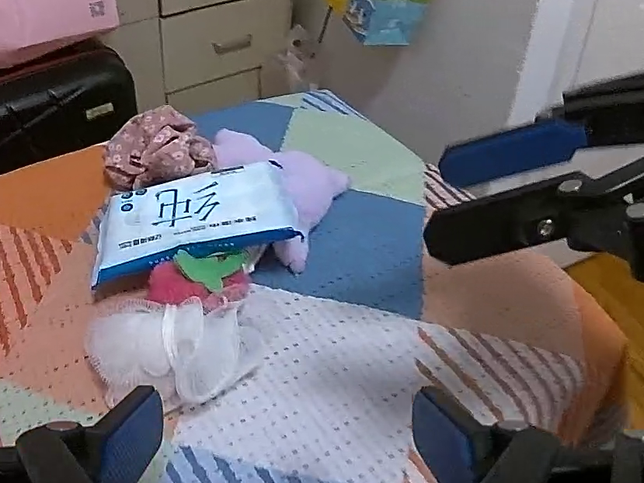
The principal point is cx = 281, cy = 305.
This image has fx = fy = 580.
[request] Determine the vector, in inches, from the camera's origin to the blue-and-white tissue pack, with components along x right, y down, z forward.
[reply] (-1.1, -1.3, 13.7)
